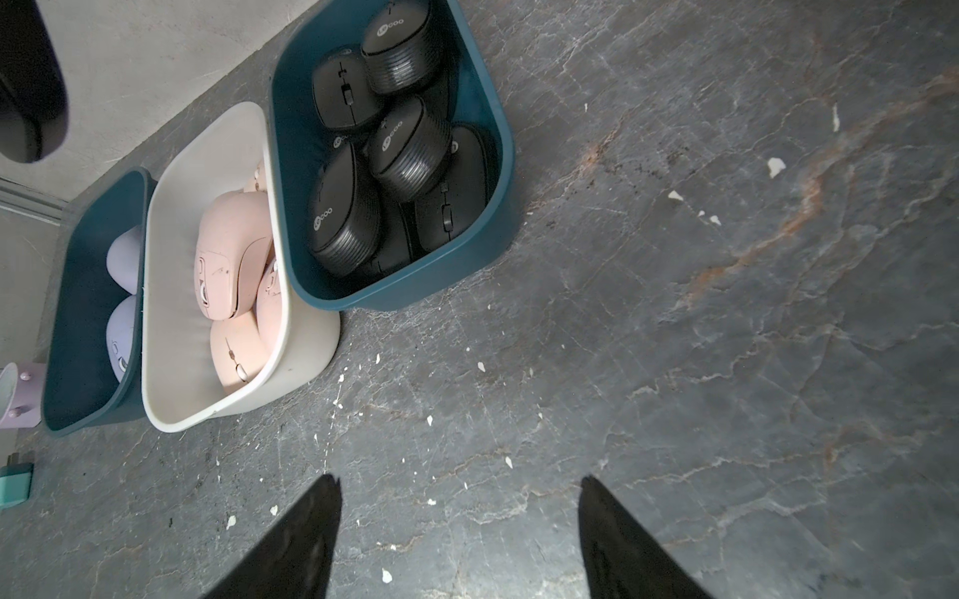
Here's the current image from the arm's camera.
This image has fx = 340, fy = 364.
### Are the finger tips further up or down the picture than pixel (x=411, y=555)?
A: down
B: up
B

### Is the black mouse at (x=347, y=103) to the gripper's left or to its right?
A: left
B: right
A

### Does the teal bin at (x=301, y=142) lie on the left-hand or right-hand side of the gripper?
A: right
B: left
B

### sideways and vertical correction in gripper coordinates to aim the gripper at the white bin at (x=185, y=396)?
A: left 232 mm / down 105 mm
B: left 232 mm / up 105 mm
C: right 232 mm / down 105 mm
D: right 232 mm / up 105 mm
A

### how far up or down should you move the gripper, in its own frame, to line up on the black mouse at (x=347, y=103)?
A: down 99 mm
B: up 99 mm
B

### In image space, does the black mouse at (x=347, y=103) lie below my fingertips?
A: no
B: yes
A

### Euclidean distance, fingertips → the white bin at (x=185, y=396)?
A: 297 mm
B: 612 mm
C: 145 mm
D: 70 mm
A

